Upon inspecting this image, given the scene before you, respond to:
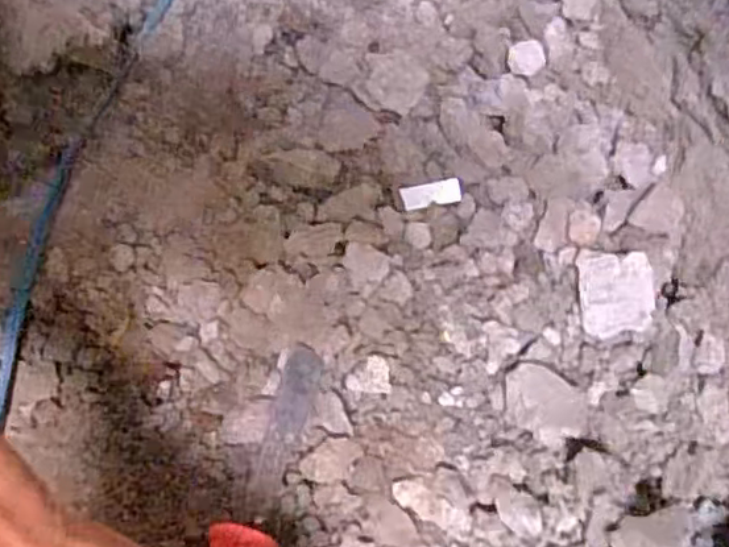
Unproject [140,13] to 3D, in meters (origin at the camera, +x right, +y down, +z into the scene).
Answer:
(-0.154, -0.180, 0.541)

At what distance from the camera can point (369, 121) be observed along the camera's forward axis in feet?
1.65

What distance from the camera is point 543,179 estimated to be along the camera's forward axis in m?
0.47

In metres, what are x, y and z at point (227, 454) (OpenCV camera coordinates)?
(-0.076, 0.100, 0.440)

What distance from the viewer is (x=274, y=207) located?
1.634ft

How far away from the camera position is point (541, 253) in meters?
0.46

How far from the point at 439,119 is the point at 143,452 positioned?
0.877ft

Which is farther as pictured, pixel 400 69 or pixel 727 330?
pixel 400 69

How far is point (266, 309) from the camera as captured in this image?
1.542ft

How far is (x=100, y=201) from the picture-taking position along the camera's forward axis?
501mm

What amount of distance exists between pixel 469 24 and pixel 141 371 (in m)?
0.31

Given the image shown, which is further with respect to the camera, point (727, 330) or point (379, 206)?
point (379, 206)

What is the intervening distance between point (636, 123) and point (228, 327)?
288 millimetres

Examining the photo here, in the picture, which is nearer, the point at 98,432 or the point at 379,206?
the point at 98,432

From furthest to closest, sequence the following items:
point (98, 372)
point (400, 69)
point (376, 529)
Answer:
1. point (400, 69)
2. point (98, 372)
3. point (376, 529)

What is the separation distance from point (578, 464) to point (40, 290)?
0.33 metres

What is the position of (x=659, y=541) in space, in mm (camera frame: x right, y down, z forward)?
(141, 128, 367)

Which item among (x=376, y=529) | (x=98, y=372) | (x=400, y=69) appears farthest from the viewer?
(x=400, y=69)

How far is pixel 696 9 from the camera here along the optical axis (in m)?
0.45

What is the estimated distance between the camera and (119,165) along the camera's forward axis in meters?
0.51

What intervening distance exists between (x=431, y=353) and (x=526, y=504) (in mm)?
98

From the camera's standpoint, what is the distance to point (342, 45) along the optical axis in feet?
1.73

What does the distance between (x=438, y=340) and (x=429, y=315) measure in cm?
1.7
